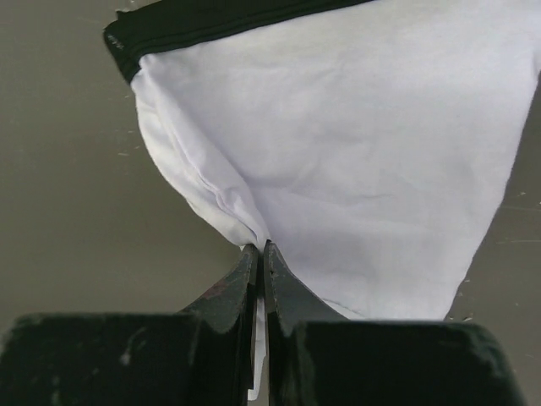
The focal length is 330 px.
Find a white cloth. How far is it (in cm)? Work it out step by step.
Position in the image: (348, 135)
Edges: (154, 159), (513, 159)
Span in the image = 513 - 154 = 359 px
Physical span: about 18.2 cm
Depth = focal length * physical span / span in the image = 330 * 18.2 / 359 = 16.7 cm
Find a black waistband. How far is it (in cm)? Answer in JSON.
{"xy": [166, 25], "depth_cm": 14.7}
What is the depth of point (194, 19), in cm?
14.6
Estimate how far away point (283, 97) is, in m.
0.156
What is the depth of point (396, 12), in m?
0.144
